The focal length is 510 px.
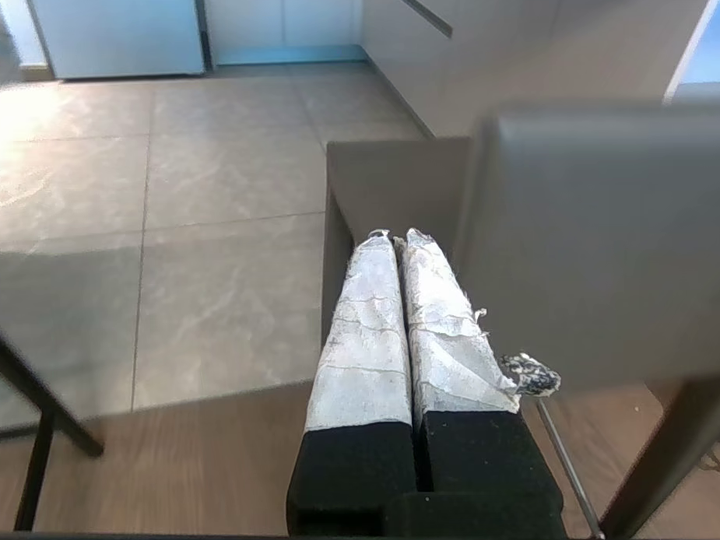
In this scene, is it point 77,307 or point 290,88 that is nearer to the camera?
point 77,307

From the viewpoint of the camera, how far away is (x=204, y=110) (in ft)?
6.565

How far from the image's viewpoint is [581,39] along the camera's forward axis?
100.3 centimetres

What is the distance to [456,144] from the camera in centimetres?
69.6

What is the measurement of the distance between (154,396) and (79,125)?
4.279 ft

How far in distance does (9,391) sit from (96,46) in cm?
161.5

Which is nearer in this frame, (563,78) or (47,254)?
(563,78)

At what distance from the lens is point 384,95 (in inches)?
86.65

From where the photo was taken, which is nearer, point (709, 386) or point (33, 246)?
point (709, 386)

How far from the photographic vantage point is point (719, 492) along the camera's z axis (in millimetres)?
951

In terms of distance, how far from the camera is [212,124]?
191.8cm

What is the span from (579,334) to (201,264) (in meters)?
1.121

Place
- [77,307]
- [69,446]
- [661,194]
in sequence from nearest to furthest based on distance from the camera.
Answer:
[661,194], [69,446], [77,307]

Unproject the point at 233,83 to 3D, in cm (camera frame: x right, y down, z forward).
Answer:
(-55.6, -81.9, 220.7)

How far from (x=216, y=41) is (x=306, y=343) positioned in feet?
5.618

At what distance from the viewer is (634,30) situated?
0.876 m

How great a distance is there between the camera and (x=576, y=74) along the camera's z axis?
1028mm

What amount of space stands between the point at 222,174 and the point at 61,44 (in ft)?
3.348

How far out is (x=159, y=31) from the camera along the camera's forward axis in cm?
208.1

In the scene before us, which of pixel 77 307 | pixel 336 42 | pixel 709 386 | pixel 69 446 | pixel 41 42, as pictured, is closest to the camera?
pixel 709 386

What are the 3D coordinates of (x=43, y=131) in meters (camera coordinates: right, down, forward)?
(-1.140, -0.497, 1.785)

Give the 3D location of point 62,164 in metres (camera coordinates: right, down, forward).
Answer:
(-0.981, -0.348, 1.639)

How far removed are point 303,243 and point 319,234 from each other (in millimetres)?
63
